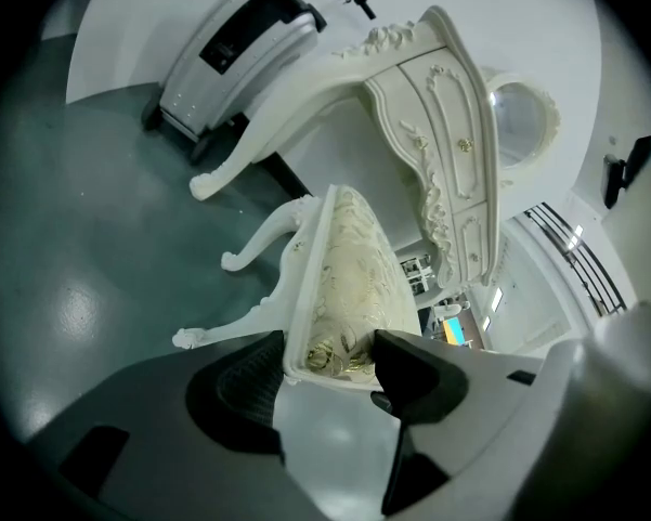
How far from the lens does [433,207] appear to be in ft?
1.25

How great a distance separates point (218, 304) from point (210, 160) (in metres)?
0.51

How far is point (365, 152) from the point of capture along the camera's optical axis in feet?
2.09

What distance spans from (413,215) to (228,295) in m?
0.94

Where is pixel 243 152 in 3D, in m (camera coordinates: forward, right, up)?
(0.325, -0.200, 0.260)

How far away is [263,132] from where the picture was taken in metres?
0.28

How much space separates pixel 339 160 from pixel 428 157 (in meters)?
0.50

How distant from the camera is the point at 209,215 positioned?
43.6cm

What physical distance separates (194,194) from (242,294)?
0.33 m

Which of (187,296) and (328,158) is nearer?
(187,296)

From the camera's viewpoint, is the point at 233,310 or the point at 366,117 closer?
the point at 233,310

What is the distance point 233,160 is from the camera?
0.34 metres

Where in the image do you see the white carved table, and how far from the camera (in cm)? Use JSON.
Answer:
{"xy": [434, 117], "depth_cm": 21.4}

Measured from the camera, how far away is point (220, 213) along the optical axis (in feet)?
1.54

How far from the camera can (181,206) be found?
362 mm

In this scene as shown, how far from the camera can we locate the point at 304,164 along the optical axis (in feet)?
2.37

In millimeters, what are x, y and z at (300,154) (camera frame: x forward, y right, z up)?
(687, -120, 505)

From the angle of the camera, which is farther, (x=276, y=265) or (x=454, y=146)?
(x=276, y=265)
